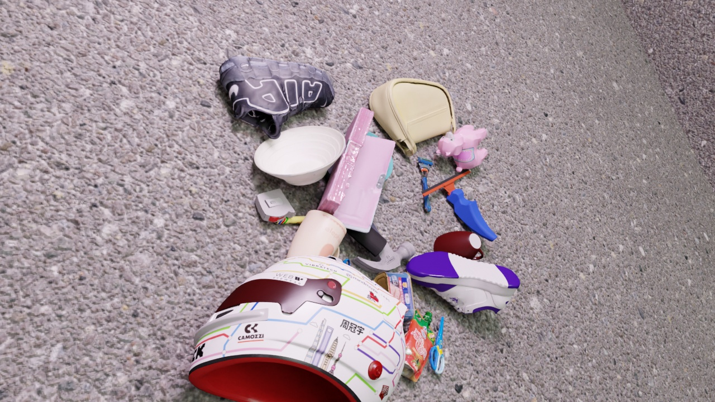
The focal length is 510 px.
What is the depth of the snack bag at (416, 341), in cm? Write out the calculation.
Edge pixels: (430, 311), (404, 377)
Physical span parallel to the image plane ≈ 14.0 cm
Apparent span = √((430 − 404)² + (377 − 311)²) = 71 px
Depth = focal length × physical span / apparent span = 510 × 14.0 / 71 = 100.6 cm
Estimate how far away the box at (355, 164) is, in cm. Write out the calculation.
Edge pixels: (373, 112), (334, 216)
Physical span parallel to the image plane ≈ 21.8 cm
Apparent span = √((373 − 334)² + (216 − 112)²) = 111 px
Depth = focal length × physical span / apparent span = 510 × 21.8 / 111 = 100.2 cm
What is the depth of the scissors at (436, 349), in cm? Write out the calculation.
Edge pixels: (441, 317), (440, 374)
Physical span parallel to the image plane ≈ 11.7 cm
Apparent span = √((441 − 440)² + (374 − 317)²) = 57 px
Depth = focal length × physical span / apparent span = 510 × 11.7 / 57 = 104.7 cm
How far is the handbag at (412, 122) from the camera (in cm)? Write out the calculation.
Edge pixels: (382, 128), (447, 90)
Physical span parallel to the image plane ≈ 18.4 cm
Apparent span = √((447 − 382)² + (128 − 90)²) = 75 px
Depth = focal length × physical span / apparent span = 510 × 18.4 / 75 = 125.1 cm
